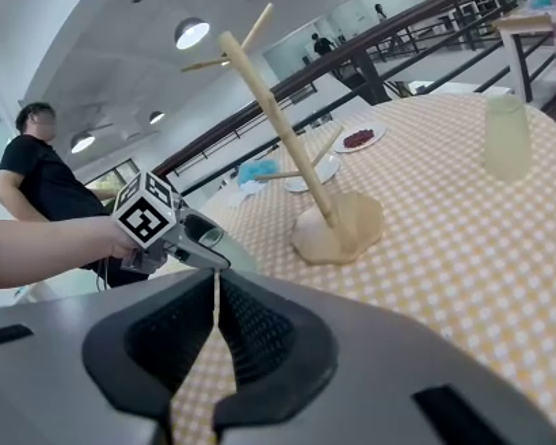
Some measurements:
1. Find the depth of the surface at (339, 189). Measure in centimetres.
44.2 centimetres
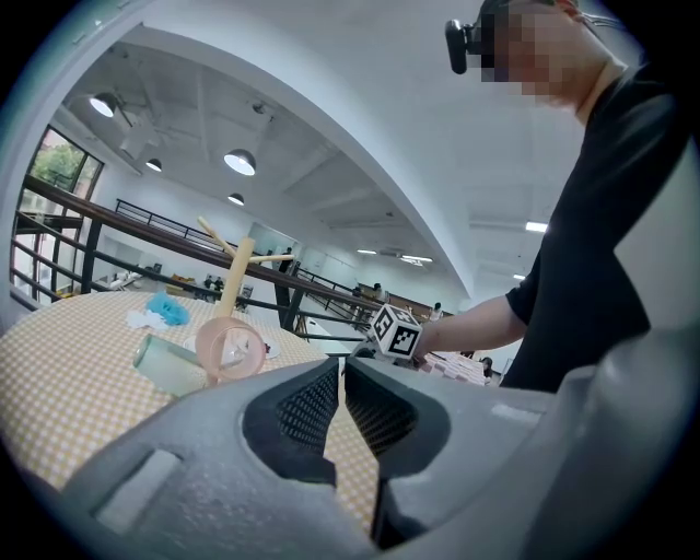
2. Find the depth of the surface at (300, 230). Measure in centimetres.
605.9 centimetres
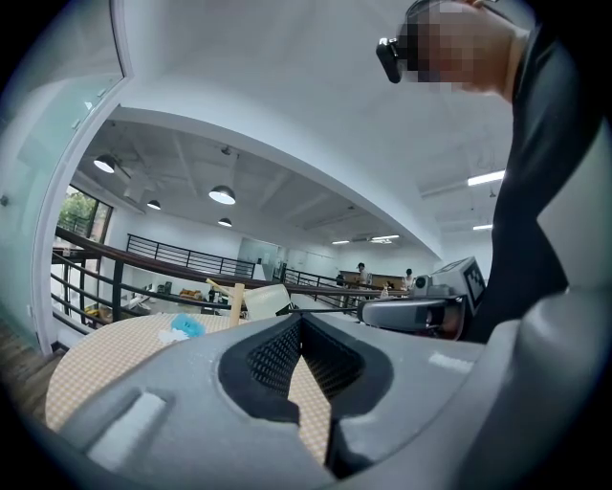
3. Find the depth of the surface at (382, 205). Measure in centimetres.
198.0 centimetres
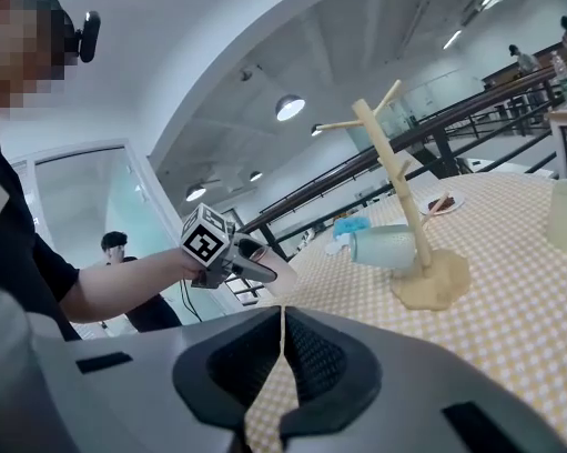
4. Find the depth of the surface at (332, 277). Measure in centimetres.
47.9 centimetres
